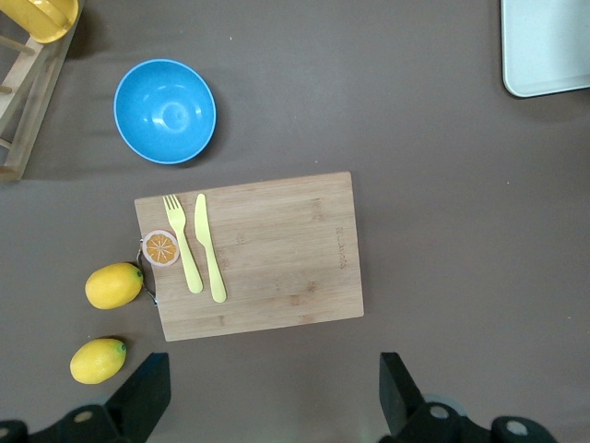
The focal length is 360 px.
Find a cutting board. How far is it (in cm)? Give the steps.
Position in the image: (283, 234)
Edge pixels: (152, 269), (357, 244)
Span in the image = √((357 - 152)² + (269 - 244)²) = 207 px
True span ≈ 32.3 cm
Distance from the camera = focal length × true span / span in the image = 360 × 32.3 / 207 = 56.2 cm
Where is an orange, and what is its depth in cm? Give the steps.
Position in the image: (160, 249)
Edge pixels: (142, 248), (178, 248)
Span in the image = 178 - 142 = 36 px
True span ≈ 5.5 cm
Distance from the camera = focal length × true span / span in the image = 360 × 5.5 / 36 = 55.0 cm
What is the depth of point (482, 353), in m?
0.62
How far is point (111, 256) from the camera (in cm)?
56.4
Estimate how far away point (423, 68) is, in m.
0.53
